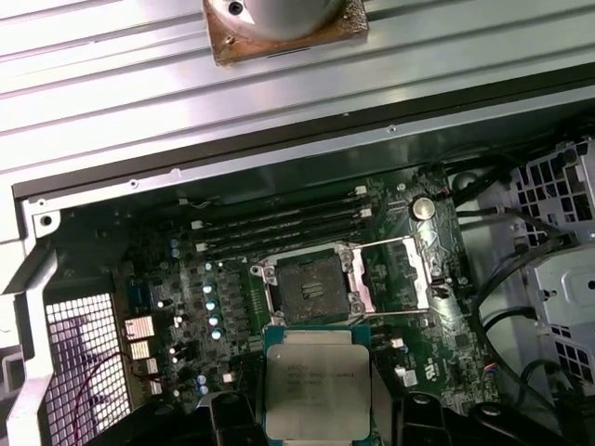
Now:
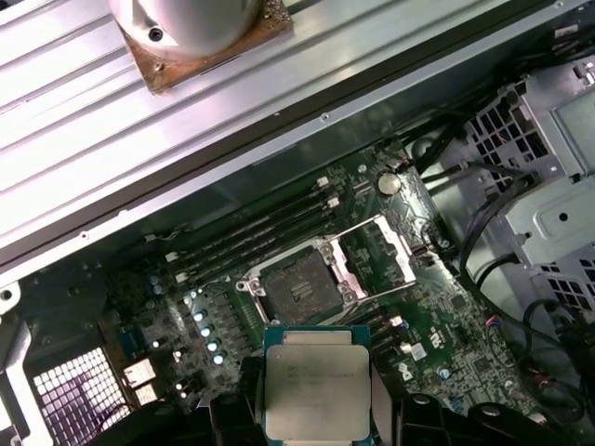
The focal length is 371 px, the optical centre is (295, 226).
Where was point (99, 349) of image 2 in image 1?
[107, 295]
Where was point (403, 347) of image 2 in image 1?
[397, 369]
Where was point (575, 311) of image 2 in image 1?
[575, 380]
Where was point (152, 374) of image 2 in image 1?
[151, 333]
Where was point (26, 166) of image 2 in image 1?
[79, 103]
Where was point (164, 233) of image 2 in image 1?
[196, 201]
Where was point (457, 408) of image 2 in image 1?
hidden
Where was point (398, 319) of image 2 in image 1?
[399, 341]
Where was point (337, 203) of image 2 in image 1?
[369, 214]
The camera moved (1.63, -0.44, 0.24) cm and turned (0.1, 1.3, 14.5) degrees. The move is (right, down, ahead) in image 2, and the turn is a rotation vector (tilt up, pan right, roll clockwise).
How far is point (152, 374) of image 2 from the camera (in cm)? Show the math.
Match in image 1: (151, 333)
Lens distortion: small
Corrected for the turn = (151, 333) rotated by (-0.1, -1.3, -14.5) degrees = (173, 369)
Shift in x = 173 - 152 = 21 px
Pixels from centre = 173 - 295 = -122 px
Depth = (focal length × move right - pixels from centre × move ahead) / shift = (371 × 1.63 - (-122) × 0.24) / 21 = (604.73 - (-29.28)) / 21 = 634.01 / 21 = 30.2 cm
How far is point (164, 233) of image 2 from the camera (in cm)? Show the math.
Match in image 1: (196, 201)
Lens distortion: small
Corrected for the turn = (196, 201) rotated by (-0.1, -1.3, -14.5) degrees = (184, 228)
Shift in x = 184 - 164 = 20 px
Pixels from centre = 184 - 295 = -111 px
Depth = (focal length × move right - pixels from centre × move ahead) / shift = (371 × 1.63 - (-111) × 0.24) / 20 = (604.73 - (-26.64)) / 20 = 631.37 / 20 = 31.6 cm
